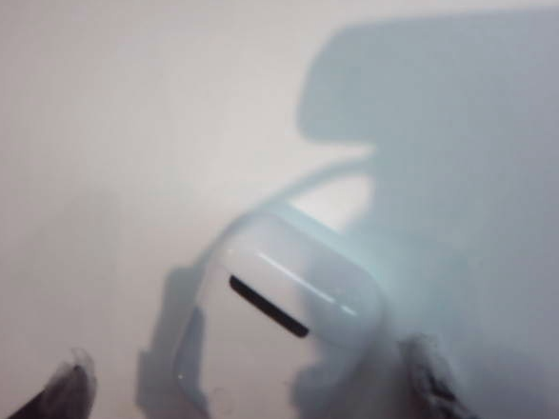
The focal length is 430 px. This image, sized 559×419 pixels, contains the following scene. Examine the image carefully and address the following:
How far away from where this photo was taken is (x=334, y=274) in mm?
103

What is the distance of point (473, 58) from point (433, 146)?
0.072 ft

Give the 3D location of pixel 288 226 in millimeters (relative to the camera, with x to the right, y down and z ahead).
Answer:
(2, 4, 113)

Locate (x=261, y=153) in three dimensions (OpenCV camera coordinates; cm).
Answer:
(-0.5, -1.7, 12.9)

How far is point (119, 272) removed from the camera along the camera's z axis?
15.7 centimetres

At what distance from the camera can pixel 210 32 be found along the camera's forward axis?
0.442ft

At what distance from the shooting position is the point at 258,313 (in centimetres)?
10.5

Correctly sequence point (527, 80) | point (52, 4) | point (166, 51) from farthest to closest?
point (52, 4) > point (166, 51) > point (527, 80)

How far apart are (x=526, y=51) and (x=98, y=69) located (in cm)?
13.6

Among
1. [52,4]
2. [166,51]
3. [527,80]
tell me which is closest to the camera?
[527,80]

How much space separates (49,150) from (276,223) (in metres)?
0.110

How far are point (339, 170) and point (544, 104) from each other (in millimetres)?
50

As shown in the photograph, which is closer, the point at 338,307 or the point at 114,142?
the point at 338,307

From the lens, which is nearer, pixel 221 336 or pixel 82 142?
pixel 221 336

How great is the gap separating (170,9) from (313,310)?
10.7cm

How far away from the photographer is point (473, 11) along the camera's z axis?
101mm

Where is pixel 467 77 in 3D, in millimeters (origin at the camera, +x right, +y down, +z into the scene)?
(45, -31, 102)

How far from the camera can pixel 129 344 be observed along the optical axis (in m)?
0.157

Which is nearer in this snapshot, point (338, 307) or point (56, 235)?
point (338, 307)

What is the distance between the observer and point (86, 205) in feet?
0.537

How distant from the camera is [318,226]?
0.121 meters

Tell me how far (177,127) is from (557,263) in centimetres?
11.3

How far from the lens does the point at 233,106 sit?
0.132 m
